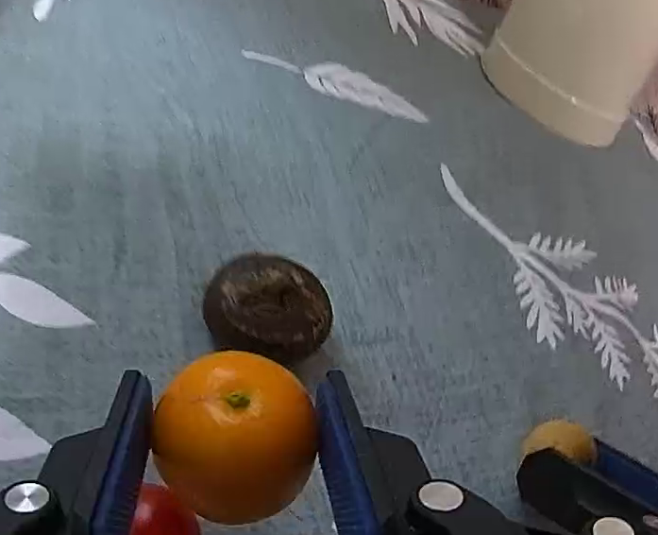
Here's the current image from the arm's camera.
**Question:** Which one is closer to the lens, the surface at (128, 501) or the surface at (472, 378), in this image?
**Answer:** the surface at (128, 501)

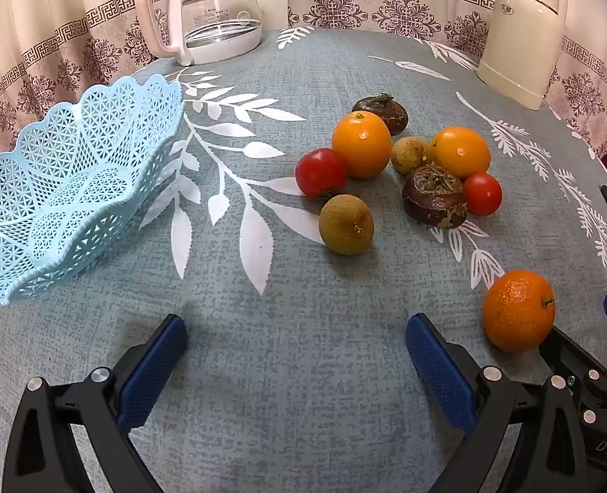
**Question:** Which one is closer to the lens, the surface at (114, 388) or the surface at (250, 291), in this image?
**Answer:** the surface at (114, 388)

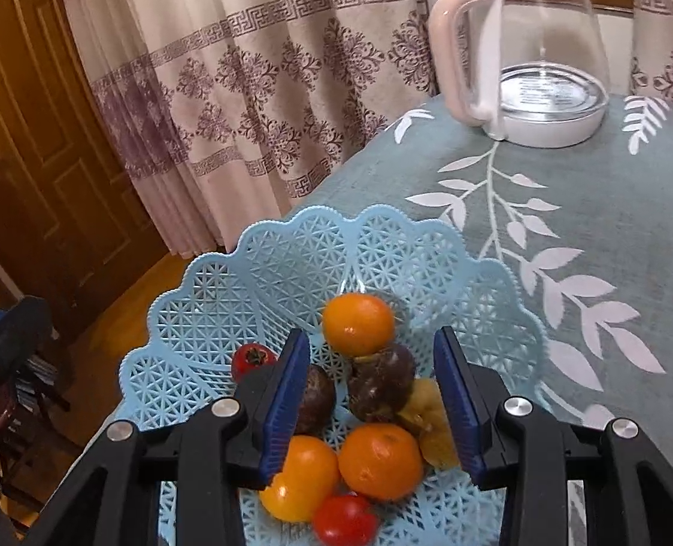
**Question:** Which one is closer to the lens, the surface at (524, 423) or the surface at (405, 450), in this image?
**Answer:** the surface at (524, 423)

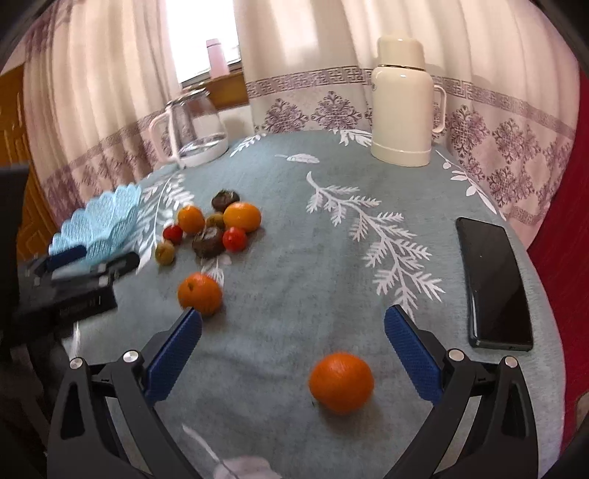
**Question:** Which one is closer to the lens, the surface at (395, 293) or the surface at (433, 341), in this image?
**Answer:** the surface at (433, 341)

